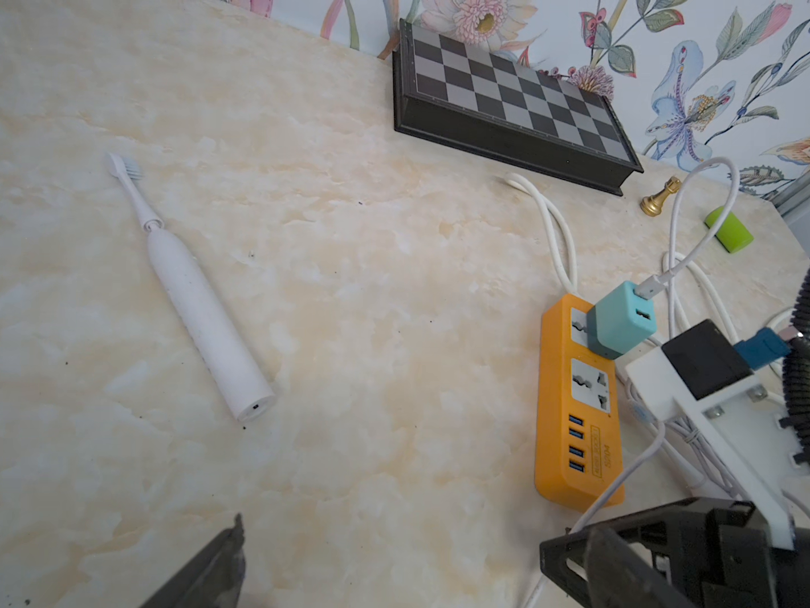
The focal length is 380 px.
- my fingertips and the power strip at x=579, y=457, less than 0.4 metres apart?
- Yep
- How far forward must the end effector still travel before its fingertips come level with the teal adapter at x=622, y=324?
- Approximately 0.191 metres
- The white electric toothbrush at x=234, y=369 — left of the gripper or not?
- Yep
- What left-right shift would put the TCP in line with the teal adapter at x=622, y=324?
- 0.150 metres right
- How far to go forward till I'm level with the white electric toothbrush at x=234, y=369?
- Approximately 0.125 metres
